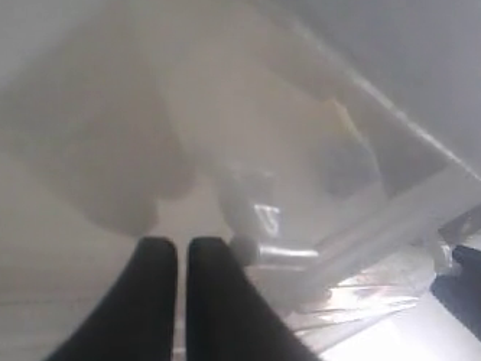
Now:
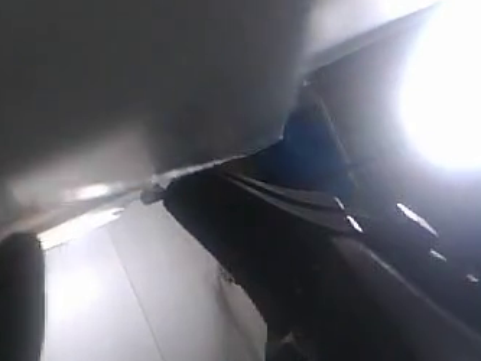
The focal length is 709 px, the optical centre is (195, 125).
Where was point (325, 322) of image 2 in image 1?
on the gripper
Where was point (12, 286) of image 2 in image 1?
on the gripper
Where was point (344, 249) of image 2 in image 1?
on the gripper
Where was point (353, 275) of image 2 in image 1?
on the gripper
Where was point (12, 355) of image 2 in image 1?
on the gripper
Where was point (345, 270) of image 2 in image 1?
on the gripper
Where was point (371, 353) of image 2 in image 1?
on the gripper
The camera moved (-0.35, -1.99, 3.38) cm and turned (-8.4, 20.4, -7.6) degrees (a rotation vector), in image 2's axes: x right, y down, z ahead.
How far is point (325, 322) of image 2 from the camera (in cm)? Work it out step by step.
Match in image 1: it moves with the camera, so can't triangulate
Estimated depth ~ 11.4 cm
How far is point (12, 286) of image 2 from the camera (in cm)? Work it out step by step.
Match in image 1: it moves with the camera, so can't triangulate
Estimated depth ~ 9.9 cm
